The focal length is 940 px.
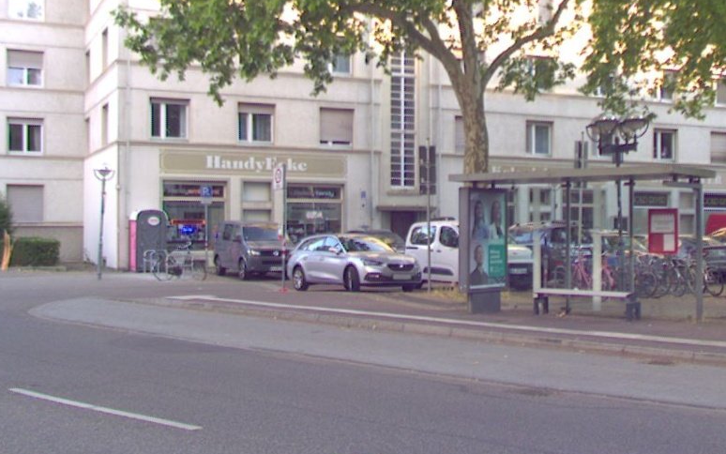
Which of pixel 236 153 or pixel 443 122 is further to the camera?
pixel 443 122

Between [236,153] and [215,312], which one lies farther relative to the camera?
[236,153]

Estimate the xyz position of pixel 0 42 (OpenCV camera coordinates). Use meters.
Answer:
(-16.36, -8.10, 42.60)

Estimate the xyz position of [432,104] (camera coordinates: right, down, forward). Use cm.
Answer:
(309, -528, 4137)

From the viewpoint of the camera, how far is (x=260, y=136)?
1526 inches

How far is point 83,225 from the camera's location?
144 ft

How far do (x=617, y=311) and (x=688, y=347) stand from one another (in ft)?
17.0

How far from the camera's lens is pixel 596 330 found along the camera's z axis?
14.4 metres

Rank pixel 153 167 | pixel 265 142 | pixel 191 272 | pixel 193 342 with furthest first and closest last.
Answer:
pixel 265 142
pixel 153 167
pixel 191 272
pixel 193 342

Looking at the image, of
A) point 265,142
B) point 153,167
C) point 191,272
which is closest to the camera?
point 191,272

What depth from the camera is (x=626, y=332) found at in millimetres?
14322

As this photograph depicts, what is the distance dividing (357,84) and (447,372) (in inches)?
1166

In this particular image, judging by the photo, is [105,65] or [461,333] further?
[105,65]

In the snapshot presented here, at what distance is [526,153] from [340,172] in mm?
9566

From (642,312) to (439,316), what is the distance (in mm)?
3585

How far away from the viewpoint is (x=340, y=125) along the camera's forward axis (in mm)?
39793

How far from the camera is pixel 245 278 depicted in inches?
1236

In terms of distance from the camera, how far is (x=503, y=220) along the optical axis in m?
17.5

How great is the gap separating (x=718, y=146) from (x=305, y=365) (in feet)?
137

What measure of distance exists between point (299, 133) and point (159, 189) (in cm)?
619

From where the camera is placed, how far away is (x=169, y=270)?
30.7 meters

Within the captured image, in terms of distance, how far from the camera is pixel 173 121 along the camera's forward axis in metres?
43.5

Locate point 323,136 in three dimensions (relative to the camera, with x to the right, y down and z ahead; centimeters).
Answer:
(-166, -370, 3948)
